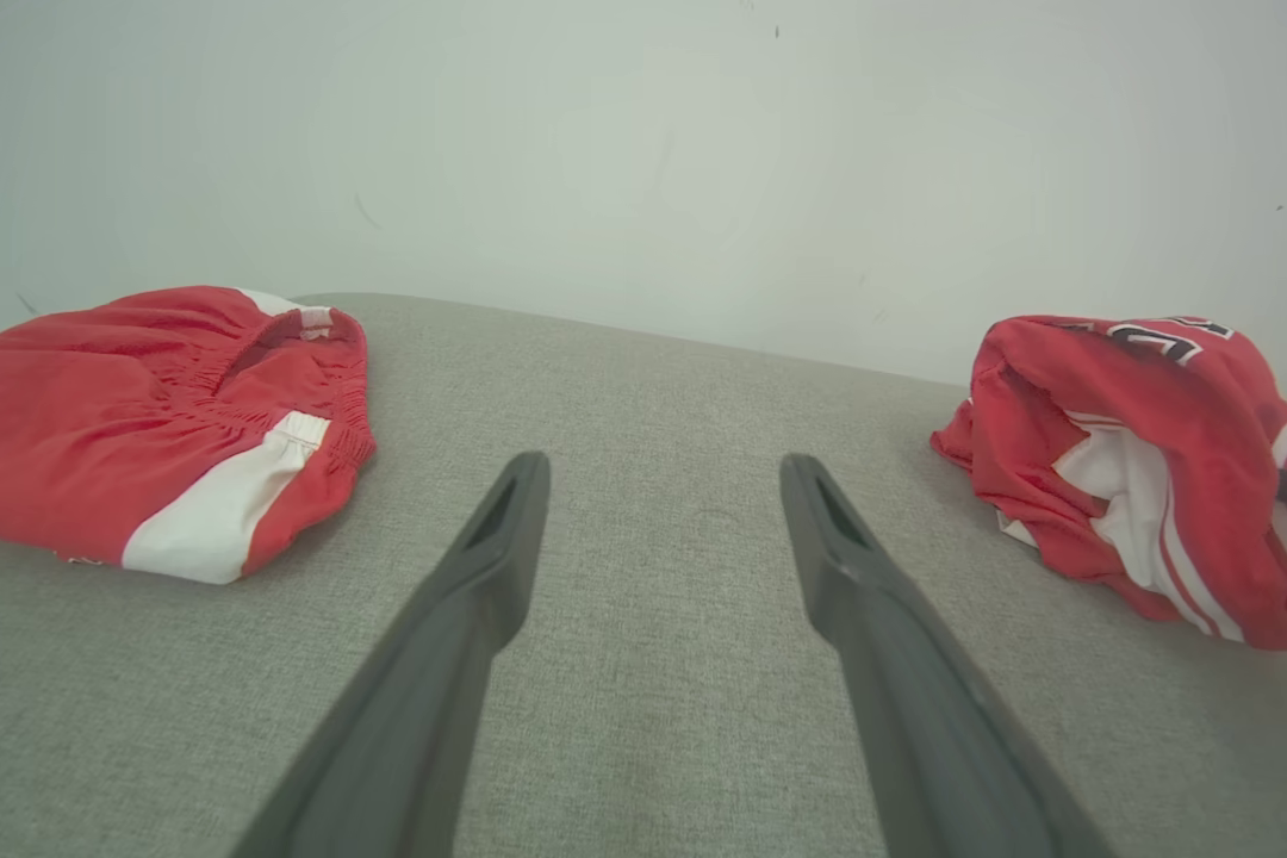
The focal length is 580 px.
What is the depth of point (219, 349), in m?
0.33
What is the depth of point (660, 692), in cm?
21.1
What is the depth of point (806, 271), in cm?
63.9
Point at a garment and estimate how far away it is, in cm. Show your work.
Position in the image: (1133, 441)
Edges: (1110, 586), (1237, 332)
Span in the image = √((1237 - 1110)² + (586 - 332)²) = 284 px
Real span ≈ 12.7 cm
Depth = focal length × real span / span in the image = 580 × 12.7 / 284 = 25.9 cm
